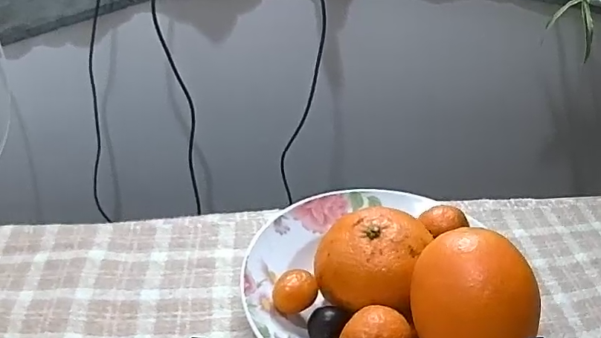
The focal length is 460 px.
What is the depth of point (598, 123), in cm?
61.6
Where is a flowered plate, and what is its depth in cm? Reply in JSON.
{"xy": [287, 242], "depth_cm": 29.4}
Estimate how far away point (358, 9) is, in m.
0.444
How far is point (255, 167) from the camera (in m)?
0.530
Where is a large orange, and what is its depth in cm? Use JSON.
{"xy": [473, 292], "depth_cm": 19.8}
